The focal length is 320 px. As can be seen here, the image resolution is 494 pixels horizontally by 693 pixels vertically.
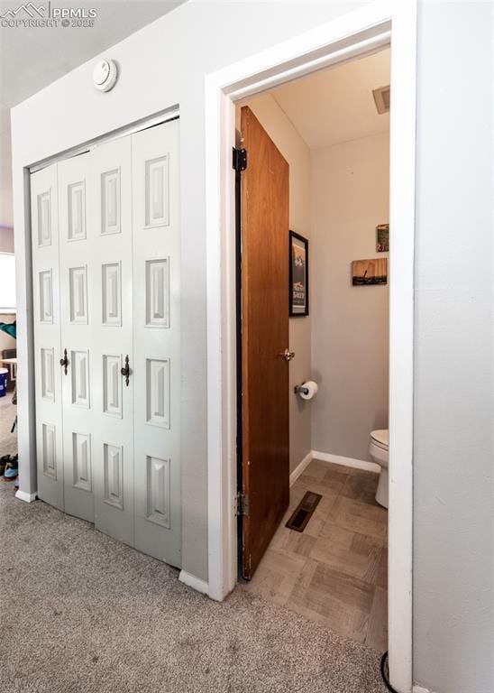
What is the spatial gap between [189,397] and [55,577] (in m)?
1.06

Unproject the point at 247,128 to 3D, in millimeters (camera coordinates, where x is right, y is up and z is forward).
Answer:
(2, 973, 1450)

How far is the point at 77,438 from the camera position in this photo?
1.92m

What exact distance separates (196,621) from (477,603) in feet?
3.29

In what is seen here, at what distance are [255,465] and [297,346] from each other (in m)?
1.19

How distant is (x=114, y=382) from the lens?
5.69ft

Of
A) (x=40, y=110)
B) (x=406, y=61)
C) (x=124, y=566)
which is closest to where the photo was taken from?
(x=406, y=61)

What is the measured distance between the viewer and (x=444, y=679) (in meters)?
1.00

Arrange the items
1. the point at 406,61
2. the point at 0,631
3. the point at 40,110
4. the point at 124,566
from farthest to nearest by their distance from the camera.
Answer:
the point at 40,110 → the point at 124,566 → the point at 0,631 → the point at 406,61

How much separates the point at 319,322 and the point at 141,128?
1.91 m

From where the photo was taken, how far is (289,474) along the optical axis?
2.28 m

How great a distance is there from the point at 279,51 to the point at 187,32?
0.49 metres

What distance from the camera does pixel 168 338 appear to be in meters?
1.54

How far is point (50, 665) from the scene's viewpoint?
112 centimetres

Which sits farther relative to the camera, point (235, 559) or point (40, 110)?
point (40, 110)

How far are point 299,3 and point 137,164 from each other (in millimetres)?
888

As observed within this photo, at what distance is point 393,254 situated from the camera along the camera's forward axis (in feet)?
3.34

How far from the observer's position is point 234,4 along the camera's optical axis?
1238mm

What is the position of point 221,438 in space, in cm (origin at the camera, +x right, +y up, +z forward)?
(-11, -39, 136)

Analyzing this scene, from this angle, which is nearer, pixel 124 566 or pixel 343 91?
pixel 124 566

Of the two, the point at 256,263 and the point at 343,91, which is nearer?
the point at 256,263

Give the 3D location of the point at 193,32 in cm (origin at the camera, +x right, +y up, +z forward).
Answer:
(-22, 129, 134)

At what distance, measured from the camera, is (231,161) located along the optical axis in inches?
53.7
